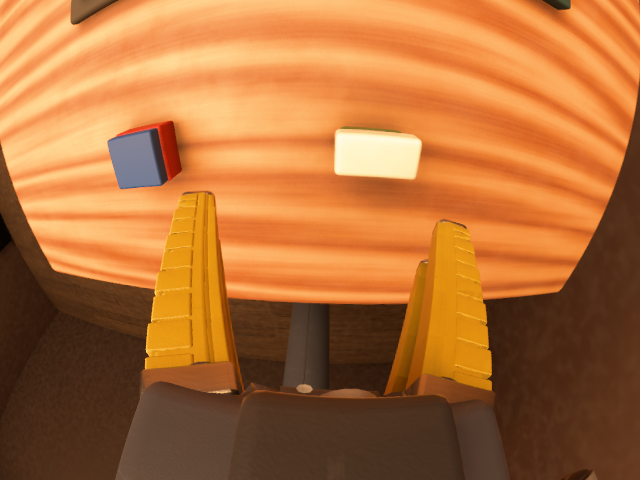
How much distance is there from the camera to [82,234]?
0.280m

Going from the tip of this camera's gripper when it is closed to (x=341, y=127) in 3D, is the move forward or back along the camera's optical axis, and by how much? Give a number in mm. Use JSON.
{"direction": "forward", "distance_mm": 50}

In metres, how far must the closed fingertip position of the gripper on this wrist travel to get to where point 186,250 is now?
0.080

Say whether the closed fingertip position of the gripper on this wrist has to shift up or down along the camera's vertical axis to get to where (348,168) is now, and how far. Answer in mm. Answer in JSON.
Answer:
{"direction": "up", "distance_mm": 47}

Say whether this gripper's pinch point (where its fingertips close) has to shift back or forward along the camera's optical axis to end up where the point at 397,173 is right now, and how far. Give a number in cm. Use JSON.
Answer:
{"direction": "forward", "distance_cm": 2.8}

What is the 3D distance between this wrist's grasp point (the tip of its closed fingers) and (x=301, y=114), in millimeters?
116

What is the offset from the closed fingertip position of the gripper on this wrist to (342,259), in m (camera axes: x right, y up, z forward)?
(0.023, -0.025, 0.141)

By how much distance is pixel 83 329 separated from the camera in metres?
2.040

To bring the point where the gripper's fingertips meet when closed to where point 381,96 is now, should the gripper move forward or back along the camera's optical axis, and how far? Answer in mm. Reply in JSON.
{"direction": "forward", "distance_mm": 39}

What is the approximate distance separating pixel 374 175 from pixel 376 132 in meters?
0.031

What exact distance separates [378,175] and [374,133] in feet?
0.100

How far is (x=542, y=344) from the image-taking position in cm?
59.1

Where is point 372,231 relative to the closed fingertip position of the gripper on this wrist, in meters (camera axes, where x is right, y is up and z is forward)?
(0.052, 0.006, 0.118)

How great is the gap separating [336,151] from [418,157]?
5.9 cm

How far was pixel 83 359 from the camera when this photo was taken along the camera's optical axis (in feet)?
5.703

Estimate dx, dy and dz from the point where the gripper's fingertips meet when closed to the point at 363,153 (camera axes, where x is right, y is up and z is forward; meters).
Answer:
(0.027, 0.057, 0.021)

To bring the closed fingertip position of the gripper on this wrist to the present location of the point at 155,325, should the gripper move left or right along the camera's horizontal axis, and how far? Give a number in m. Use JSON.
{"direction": "left", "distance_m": 0.049}

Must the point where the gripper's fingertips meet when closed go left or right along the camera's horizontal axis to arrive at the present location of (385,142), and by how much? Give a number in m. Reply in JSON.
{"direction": "right", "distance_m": 0.042}

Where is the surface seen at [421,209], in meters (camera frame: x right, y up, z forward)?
(0.103, 0.031, 0.247)

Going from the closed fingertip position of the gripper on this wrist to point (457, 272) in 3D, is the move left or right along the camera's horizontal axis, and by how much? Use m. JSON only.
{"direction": "right", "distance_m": 0.054}
